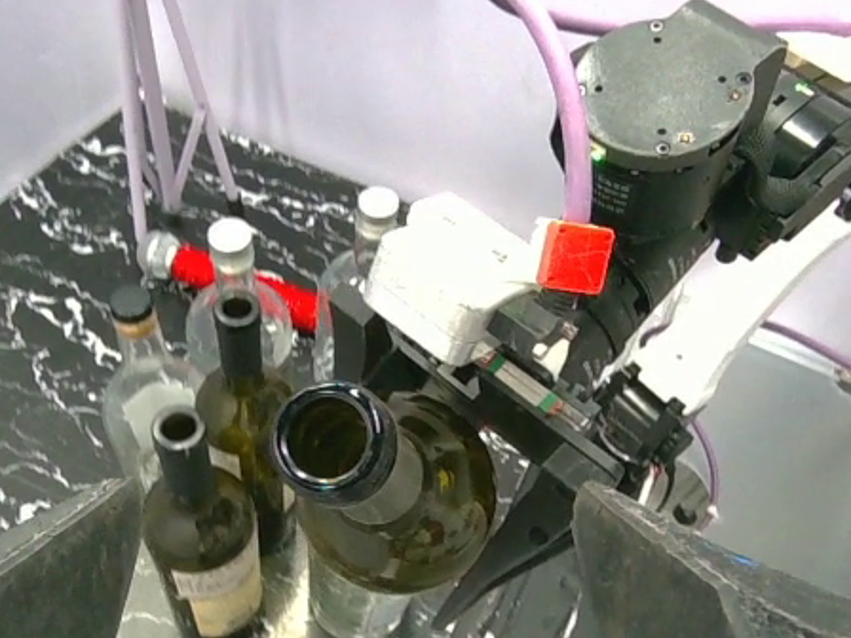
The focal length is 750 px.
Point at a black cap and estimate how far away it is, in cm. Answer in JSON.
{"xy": [238, 312], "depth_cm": 46.3}
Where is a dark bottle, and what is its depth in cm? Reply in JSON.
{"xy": [200, 530], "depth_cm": 46.2}
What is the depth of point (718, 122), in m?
0.229
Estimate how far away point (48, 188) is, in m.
0.927
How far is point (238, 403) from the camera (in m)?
0.508
